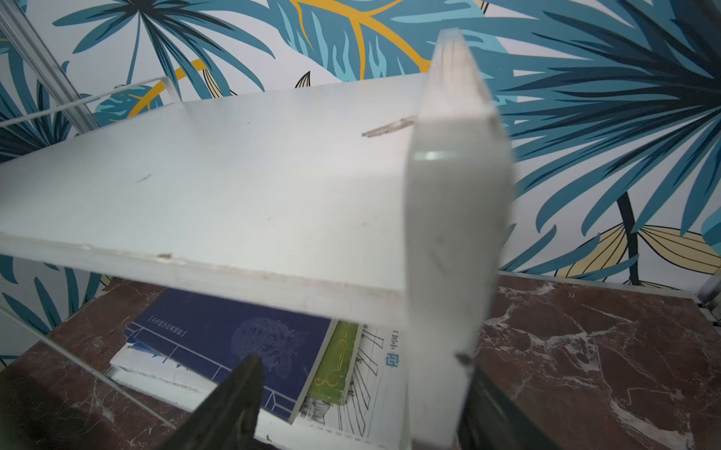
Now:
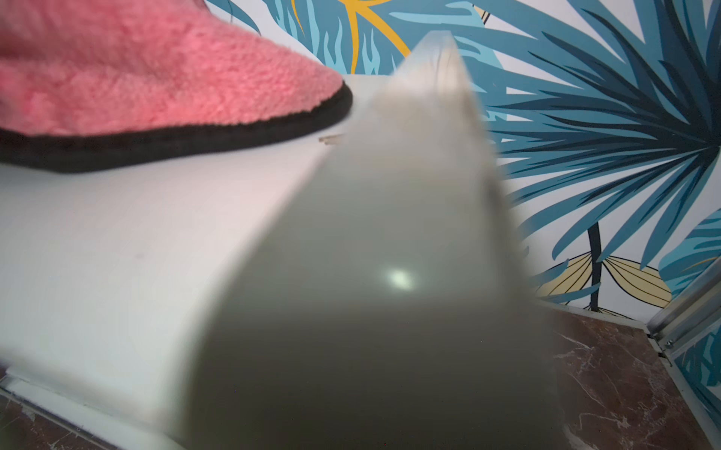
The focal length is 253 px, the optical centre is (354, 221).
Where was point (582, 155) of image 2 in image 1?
[601, 125]
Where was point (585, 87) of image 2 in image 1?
[595, 58]
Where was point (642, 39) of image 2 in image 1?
[649, 2]
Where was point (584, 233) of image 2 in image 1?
[613, 204]
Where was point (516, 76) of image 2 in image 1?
[522, 57]
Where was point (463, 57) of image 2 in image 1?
[470, 48]
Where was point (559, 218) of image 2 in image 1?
[584, 192]
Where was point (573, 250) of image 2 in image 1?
[604, 223]
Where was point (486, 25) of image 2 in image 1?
[485, 14]
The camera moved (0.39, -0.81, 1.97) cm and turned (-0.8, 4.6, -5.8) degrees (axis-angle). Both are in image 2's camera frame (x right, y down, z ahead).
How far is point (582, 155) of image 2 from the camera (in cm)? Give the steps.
Match in image 1: (601, 125)
Lens distortion: small
Without the rotation = (601, 125) rotated by (0.8, -4.6, 5.8) degrees = (573, 151)
Parallax in x = 573 - 582 = -9 px, too small to triangulate
Depth: about 33.5 cm
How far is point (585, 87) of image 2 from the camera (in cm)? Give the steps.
Match in image 1: (595, 58)
Lens distortion: small, but non-square pixels can throw off triangulation
Depth: about 29.9 cm
